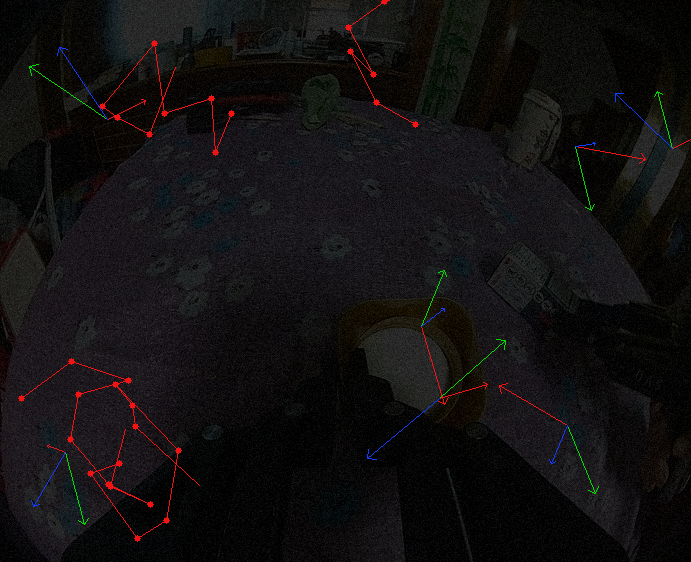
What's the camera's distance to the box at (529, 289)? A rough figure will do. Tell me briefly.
7 inches or so.
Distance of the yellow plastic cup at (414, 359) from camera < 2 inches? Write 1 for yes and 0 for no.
0
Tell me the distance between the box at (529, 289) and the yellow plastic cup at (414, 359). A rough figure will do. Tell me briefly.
Looks like 5 inches.
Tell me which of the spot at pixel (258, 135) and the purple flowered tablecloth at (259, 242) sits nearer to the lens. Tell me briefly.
Going with the purple flowered tablecloth at (259, 242).
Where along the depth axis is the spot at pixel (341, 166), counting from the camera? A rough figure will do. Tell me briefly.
11 inches, roughly.
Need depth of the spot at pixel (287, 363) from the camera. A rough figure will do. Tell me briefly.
5 inches, roughly.
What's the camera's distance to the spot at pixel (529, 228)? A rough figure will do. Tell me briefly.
11 inches or so.
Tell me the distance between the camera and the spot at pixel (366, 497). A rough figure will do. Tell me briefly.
Estimated at 4 inches.
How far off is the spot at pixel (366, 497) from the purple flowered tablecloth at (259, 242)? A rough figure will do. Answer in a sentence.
They're about 7 inches apart.
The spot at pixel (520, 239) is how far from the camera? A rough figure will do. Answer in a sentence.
The depth is 10 inches.
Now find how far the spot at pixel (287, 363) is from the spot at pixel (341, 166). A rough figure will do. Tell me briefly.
Roughly 9 inches.
